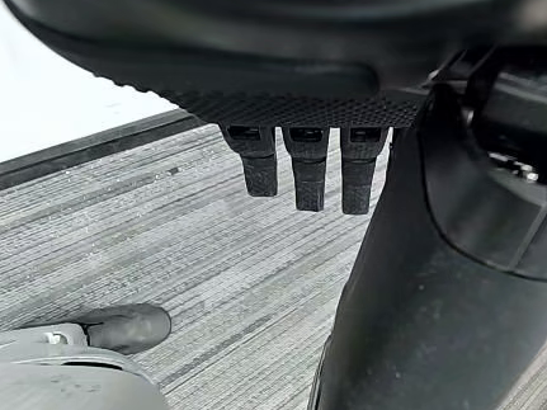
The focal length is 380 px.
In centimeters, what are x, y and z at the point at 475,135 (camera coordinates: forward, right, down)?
(5.6, 3.1, -1.1)

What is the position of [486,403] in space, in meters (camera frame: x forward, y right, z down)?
(0.068, 0.040, 0.037)

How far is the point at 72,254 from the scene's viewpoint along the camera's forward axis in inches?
23.02

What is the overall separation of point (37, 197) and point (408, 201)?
24.12 inches

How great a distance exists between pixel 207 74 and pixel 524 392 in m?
1.090

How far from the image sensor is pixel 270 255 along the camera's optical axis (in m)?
0.667

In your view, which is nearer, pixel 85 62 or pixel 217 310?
pixel 85 62

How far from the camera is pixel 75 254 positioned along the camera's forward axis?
1.919 ft

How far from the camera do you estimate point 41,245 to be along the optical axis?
0.576m

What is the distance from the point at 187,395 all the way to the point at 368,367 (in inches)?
23.95

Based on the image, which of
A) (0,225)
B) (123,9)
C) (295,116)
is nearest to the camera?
(123,9)

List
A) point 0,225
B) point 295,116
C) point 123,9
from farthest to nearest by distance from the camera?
1. point 0,225
2. point 295,116
3. point 123,9

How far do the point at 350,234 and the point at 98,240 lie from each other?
403mm

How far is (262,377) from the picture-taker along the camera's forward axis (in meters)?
0.647

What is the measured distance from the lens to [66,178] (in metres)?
0.590

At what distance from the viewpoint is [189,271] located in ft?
2.054

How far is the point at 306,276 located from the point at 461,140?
646 millimetres

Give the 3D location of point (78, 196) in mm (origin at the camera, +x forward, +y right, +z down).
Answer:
(592, -261, -13)

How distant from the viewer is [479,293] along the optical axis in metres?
0.056

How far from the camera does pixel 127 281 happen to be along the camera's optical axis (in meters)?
0.600

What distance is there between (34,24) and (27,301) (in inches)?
23.44

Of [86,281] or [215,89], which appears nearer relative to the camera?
[215,89]

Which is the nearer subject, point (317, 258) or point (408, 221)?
point (408, 221)
